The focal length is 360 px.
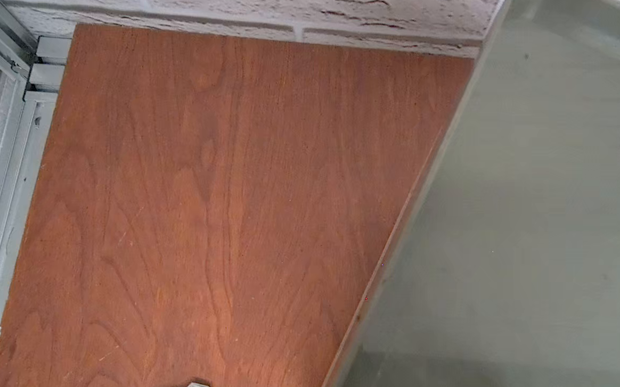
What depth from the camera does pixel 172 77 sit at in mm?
399

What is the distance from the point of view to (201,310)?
31.2 cm

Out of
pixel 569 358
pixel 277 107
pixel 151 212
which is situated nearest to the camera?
pixel 569 358

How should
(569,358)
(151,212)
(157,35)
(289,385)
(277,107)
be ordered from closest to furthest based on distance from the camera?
(569,358)
(289,385)
(151,212)
(277,107)
(157,35)

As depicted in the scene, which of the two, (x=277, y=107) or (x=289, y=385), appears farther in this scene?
(x=277, y=107)

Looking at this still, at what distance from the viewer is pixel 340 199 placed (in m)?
0.338

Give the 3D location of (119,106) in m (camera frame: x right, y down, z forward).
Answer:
(-0.182, -0.074, 0.391)

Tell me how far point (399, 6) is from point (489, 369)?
0.331m

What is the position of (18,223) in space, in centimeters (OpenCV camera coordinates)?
(-27.9, 3.2, 38.4)

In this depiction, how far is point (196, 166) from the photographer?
0.362 m

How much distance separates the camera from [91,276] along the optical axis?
0.331 m

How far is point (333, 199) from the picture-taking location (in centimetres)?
33.9

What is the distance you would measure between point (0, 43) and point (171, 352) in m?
0.341

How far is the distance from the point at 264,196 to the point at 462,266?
0.842 feet

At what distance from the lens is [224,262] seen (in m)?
0.326

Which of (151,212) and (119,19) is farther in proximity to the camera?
(119,19)

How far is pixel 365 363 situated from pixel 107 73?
40.2 cm

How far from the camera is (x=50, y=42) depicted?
448 millimetres

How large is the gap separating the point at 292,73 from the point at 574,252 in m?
0.330

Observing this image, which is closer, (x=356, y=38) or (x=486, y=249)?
(x=486, y=249)

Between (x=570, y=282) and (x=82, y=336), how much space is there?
1.168 ft

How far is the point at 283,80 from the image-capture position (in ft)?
1.278

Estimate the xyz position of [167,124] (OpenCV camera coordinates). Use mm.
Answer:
(-134, -58, 380)
